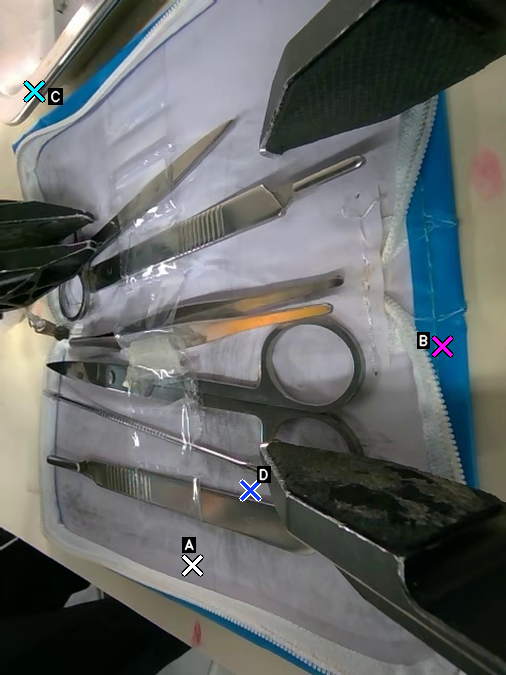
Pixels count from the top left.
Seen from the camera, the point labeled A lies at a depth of 12.1 centimetres.
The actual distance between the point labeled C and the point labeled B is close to 18.5 centimetres.
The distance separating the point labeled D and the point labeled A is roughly 3.4 centimetres.
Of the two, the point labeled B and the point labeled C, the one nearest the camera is the point labeled B.
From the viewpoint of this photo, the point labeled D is 10.8 centimetres away.
